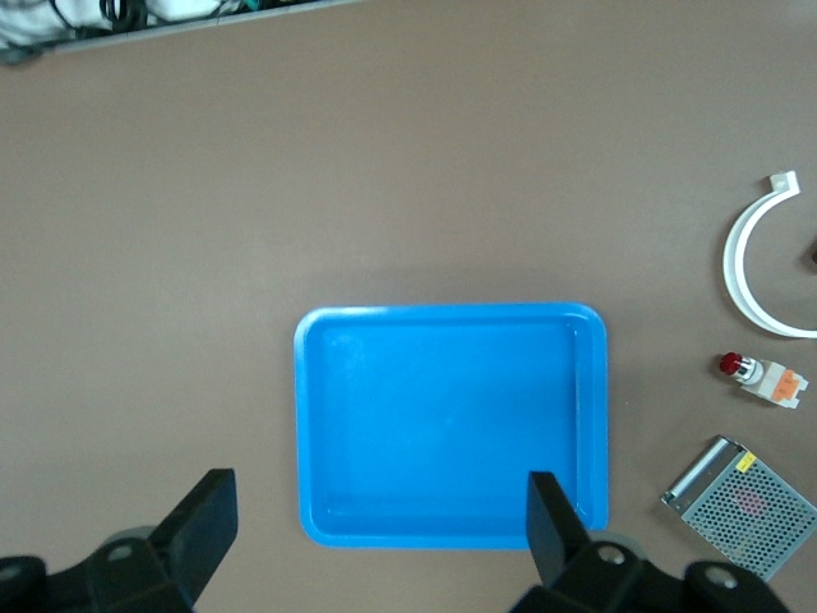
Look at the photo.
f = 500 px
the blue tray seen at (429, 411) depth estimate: 55.9 centimeters
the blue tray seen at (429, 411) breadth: 33.1 centimeters
